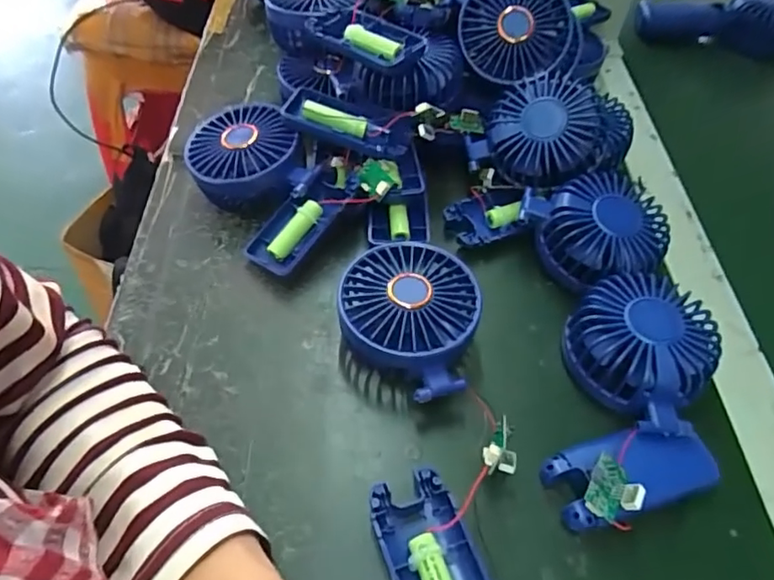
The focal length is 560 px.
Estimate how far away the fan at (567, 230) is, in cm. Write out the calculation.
Endpoints: (458, 243), (661, 206)
Real size ~ 15.1 cm
Apparent size = sqrt((661 - 458)**2 + (243 - 206)**2) = 206 px
Depth = focal length * real size / apparent size = 560 * 15.1 / 206 = 41.0 cm
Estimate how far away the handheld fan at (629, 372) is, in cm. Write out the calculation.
Endpoints: (629, 273), (629, 517)
Real size ~ 14.3 cm
Apparent size = 517 - 273 = 244 px
Depth = focal length * real size / apparent size = 560 * 14.3 / 244 = 32.8 cm
